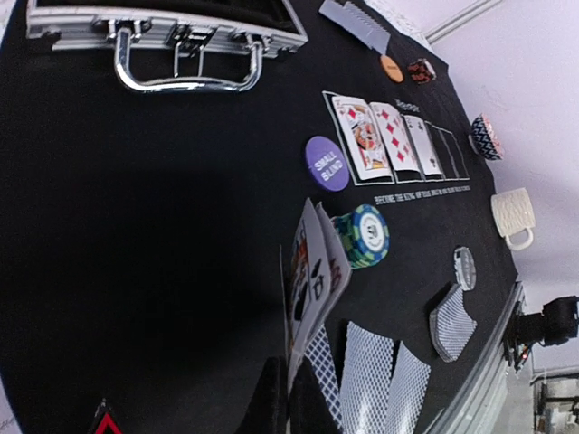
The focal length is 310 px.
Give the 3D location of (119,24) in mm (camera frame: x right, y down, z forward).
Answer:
(-91, -102, 129)

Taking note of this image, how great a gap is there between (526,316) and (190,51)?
709 mm

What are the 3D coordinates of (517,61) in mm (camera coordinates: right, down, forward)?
(606, -400, 585)

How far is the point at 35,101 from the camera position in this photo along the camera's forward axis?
0.380ft

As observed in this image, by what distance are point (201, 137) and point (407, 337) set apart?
9.17 inches

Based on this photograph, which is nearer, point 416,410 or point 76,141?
point 76,141

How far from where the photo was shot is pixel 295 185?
213 millimetres

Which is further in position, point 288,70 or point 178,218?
point 288,70

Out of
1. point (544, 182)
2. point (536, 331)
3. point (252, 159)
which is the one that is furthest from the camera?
point (544, 182)

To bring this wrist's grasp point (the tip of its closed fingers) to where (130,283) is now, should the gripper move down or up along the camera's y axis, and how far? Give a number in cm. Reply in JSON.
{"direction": "up", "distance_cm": 1.9}

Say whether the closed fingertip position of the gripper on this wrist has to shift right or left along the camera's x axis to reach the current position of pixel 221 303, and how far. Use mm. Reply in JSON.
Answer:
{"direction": "left", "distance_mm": 35}

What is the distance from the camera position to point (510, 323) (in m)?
0.473

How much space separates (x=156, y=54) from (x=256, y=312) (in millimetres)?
169

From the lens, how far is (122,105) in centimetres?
14.8

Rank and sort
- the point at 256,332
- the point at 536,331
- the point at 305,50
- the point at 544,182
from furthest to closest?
the point at 544,182, the point at 536,331, the point at 305,50, the point at 256,332

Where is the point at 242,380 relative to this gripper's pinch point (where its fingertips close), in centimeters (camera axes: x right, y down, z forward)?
(-2.4, 3.7, 5.3)

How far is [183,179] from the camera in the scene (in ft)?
0.528

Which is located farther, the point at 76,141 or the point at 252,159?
the point at 252,159

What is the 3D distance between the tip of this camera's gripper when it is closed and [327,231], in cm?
4.8

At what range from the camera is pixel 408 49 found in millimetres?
522

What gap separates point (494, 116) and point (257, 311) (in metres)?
0.820

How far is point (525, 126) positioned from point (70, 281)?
900mm

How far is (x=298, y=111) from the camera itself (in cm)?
24.0

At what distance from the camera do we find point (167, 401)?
12.0cm

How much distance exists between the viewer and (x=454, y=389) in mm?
280

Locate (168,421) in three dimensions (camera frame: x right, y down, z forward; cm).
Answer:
(-5.6, 9.9, 11.6)
